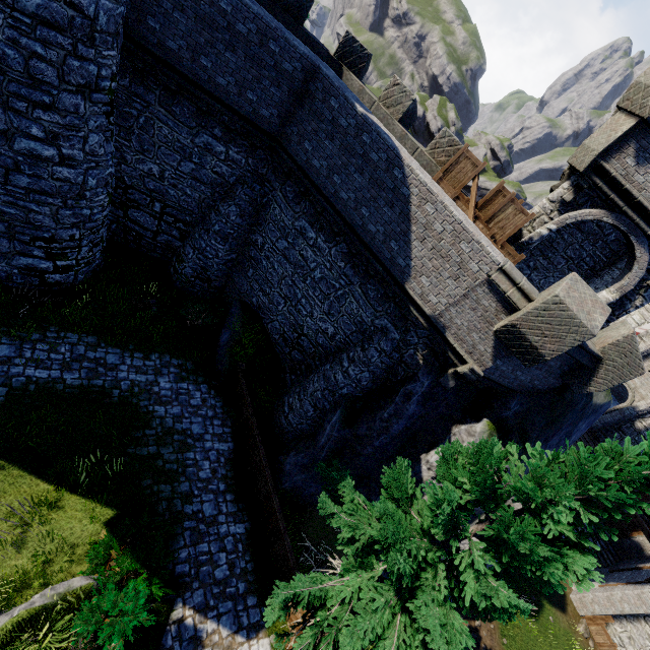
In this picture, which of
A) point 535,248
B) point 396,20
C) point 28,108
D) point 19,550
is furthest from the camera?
point 396,20

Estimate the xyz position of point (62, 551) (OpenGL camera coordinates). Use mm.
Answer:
(-6011, -5197, -7441)

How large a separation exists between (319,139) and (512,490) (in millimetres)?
10937

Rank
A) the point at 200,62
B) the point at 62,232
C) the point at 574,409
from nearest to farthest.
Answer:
the point at 200,62 → the point at 62,232 → the point at 574,409

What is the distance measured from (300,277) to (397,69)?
85622 millimetres

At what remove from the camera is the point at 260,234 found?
45.6 ft

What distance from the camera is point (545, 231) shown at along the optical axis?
11711 mm

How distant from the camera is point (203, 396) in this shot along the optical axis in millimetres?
12883

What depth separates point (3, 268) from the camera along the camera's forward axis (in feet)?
35.4

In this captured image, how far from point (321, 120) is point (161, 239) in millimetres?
8977

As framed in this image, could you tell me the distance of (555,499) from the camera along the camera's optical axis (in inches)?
212

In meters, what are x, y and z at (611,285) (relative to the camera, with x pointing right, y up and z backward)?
(10.29, 1.40, -11.66)

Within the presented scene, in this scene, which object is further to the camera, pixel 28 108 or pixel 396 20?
pixel 396 20

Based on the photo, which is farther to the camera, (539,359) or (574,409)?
(574,409)

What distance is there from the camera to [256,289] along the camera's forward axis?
1496cm

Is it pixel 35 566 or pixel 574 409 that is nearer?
pixel 35 566

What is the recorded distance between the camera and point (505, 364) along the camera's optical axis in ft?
32.3

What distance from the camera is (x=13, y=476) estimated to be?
8453 millimetres

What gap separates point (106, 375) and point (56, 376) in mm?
1331

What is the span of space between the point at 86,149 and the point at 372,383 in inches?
461

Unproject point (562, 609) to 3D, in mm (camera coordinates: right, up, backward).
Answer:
(13511, -16230, -18516)

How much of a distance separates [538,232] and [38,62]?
605 inches

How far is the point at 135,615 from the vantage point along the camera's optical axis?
20.1ft
